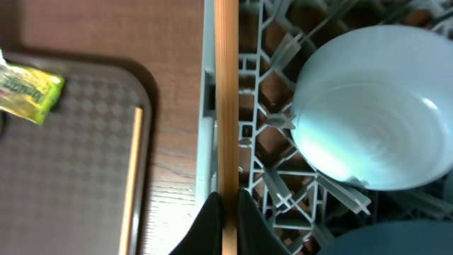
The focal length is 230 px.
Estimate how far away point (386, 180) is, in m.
0.152
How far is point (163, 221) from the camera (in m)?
0.257
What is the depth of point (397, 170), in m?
0.145
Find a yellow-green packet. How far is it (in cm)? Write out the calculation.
Location: (30, 86)
Edge pixels: (13, 113), (32, 68)
Apparent size = sqrt((32 - 13)**2 + (113 - 68)**2) = 49 px
Real size ~ 5.4 cm
Distance = focal length * real size / apparent size = 230 * 5.4 / 49 = 25.3 cm
